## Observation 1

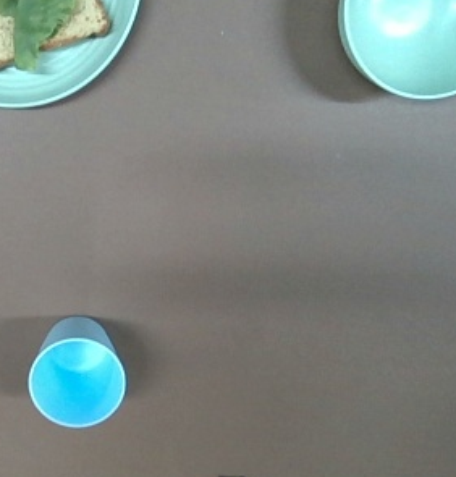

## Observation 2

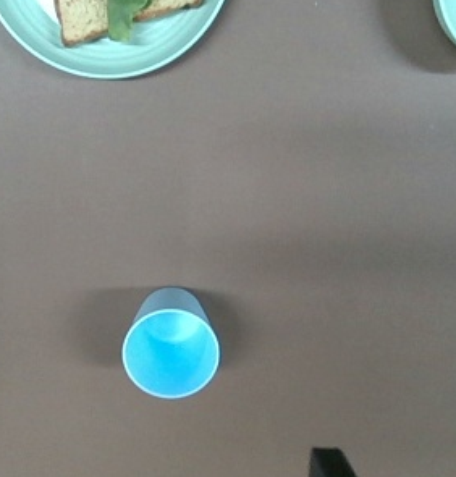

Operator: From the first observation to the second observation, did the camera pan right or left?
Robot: left
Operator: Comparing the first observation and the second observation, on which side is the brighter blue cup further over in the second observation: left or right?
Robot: right
